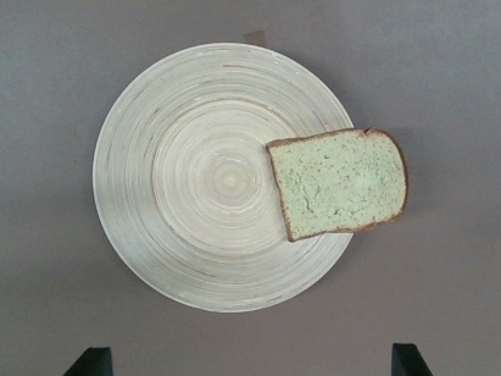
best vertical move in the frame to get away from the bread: down
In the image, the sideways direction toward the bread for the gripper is right.
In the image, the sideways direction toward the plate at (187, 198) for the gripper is left.
